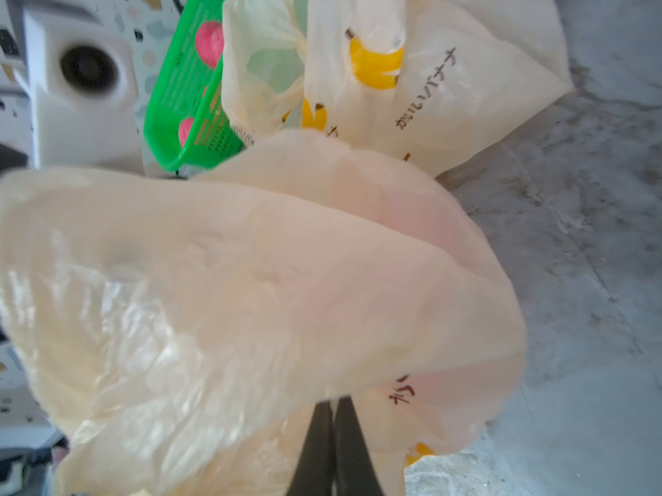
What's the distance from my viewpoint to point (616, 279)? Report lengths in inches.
7.2 in
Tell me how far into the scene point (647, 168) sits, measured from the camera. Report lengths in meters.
0.182 m
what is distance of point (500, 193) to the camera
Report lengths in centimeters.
23.4 cm
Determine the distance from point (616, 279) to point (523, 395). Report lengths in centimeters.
9.7 cm
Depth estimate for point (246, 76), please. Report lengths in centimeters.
34.1 cm
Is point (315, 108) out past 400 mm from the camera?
No
